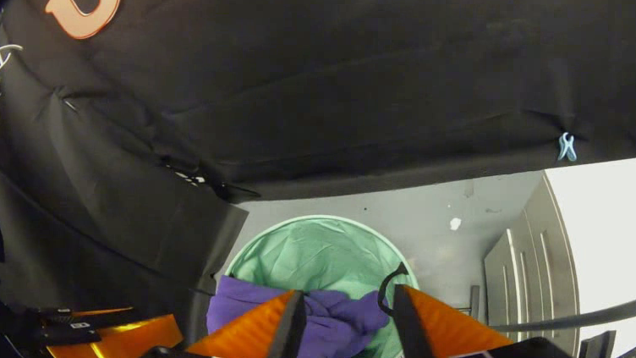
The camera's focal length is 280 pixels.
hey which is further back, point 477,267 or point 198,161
point 198,161
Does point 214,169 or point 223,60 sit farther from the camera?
point 214,169
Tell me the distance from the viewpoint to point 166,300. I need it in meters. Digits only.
0.919
